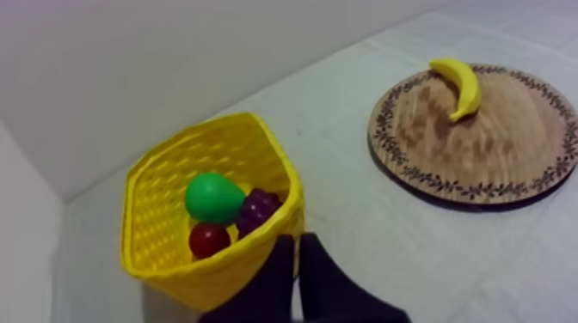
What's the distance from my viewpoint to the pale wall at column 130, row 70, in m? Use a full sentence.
From the lens, the pale wall at column 130, row 70 is about 0.548 meters away.

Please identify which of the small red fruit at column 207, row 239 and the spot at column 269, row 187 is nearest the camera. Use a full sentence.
Measured from the camera, the closer of the small red fruit at column 207, row 239 and the spot at column 269, row 187 is the small red fruit at column 207, row 239.

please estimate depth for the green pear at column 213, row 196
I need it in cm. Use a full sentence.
Relative to the camera, the green pear at column 213, row 196 sits at a depth of 37.2 centimeters.

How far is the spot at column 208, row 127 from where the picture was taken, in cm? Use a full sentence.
Measured from the camera, the spot at column 208, row 127 is 42.2 centimeters away.

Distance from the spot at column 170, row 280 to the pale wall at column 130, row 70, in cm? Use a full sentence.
The distance from the pale wall at column 130, row 70 to the spot at column 170, row 280 is 45.0 centimeters.

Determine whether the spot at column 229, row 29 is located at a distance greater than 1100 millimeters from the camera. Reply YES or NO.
NO

